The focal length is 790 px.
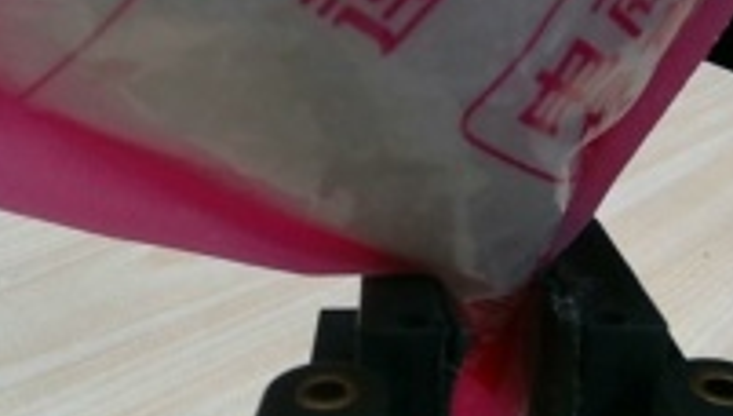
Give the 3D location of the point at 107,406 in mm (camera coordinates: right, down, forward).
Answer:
(-53, 41, 168)

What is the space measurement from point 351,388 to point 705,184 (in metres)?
0.212

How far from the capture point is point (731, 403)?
0.222 feet

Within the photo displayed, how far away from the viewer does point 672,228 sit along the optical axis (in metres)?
0.228

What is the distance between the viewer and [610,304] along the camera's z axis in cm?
7.7

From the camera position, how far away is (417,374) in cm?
7.6

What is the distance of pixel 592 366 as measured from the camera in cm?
7.4

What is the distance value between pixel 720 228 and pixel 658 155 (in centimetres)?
4.4

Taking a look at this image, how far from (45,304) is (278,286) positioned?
55 millimetres

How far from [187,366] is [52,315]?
3.8cm

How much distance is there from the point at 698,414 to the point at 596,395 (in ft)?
0.036

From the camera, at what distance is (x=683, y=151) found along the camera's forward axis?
10.55 inches

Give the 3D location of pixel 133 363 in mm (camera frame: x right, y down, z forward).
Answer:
(-51, 34, 178)

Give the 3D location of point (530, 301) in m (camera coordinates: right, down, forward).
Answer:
(0.018, 0.010, 0.087)

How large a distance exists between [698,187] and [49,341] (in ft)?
0.634

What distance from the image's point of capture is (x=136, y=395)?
0.170 metres

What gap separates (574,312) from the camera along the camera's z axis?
0.077m

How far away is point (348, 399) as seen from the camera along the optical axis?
7.0 centimetres
